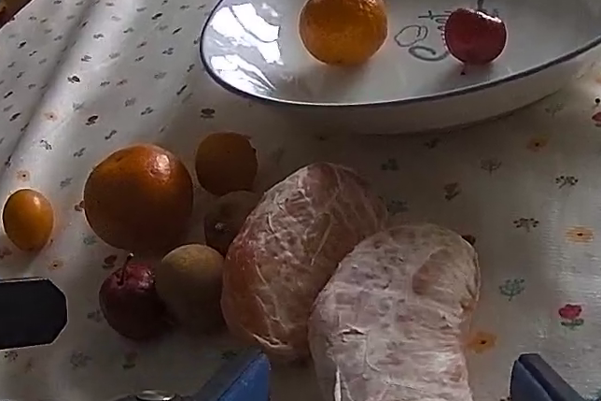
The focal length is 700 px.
If the robot kept only the left half of the image, would the kumquat still be visible?
[A] no [B] yes
[B]
Does the right half of the photo contain more or less of the small red fruit at (474, 35) than the left half?
[A] less [B] more
[B]
To find the kumquat in a copy of this photo flipped top-to-bottom, should you look on the right or left?
[A] right [B] left
[B]
Going by the picture, should the small red fruit at (474, 35) be shifted right or left to make it less off-centre?
[A] left [B] right
[A]
If y coordinates were measured upward from the bottom edge of the photo, which of the small red fruit at (474, 35) or the kumquat would have the smaller y?
[A] the kumquat [B] the small red fruit
[A]
